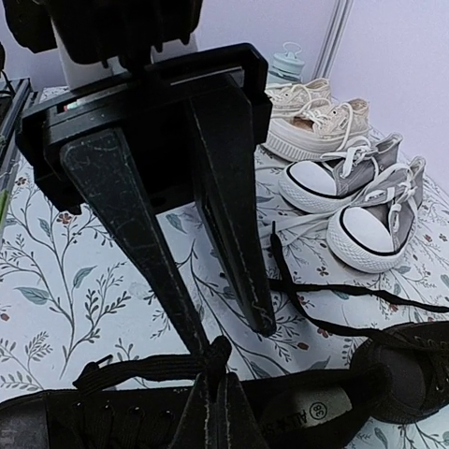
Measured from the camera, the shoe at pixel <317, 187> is 349mm away.
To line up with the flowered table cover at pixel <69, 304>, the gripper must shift left.
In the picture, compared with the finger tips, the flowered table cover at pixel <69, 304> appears higher.
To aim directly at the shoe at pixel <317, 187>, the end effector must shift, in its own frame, down.
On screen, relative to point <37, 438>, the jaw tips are higher.
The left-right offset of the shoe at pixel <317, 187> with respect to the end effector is 118mm right.
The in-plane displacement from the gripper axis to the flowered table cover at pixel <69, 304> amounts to 118mm left and 73mm down.
